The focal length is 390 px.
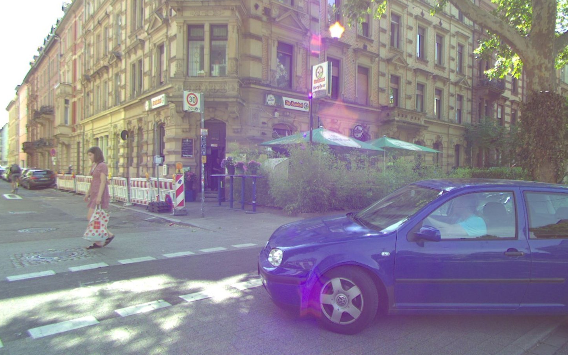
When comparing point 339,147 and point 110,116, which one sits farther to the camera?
point 110,116

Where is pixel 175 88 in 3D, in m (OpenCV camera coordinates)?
(-4.59, -3.62, 16.58)

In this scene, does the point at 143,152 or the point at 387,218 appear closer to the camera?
the point at 387,218

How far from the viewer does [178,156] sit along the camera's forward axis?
17.7m

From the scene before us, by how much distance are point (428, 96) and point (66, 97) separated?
31360 millimetres

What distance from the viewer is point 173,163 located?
17620mm

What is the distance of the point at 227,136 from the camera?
17300 mm

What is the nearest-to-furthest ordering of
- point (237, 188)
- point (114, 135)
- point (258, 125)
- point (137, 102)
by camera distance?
point (237, 188)
point (258, 125)
point (137, 102)
point (114, 135)

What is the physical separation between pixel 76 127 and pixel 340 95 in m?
25.3

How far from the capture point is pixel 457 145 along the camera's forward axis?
29.9 meters

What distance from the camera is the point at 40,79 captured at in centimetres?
5326

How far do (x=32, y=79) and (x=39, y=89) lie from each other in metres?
7.19

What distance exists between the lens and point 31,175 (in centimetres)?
2964

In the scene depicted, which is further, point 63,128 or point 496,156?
point 63,128

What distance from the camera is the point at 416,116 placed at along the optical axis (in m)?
23.9

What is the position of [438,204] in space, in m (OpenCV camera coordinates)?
(1.48, 0.24, 3.66)

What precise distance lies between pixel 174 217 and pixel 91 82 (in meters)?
23.5

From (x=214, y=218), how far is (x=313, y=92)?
5246 millimetres

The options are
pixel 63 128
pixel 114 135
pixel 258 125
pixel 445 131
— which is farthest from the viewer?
pixel 63 128

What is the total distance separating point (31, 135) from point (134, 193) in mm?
53683

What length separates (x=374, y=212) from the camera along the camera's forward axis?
436 cm

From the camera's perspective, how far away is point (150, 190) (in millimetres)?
14533

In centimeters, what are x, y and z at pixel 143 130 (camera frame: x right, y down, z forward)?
(-741, -238, 2078)
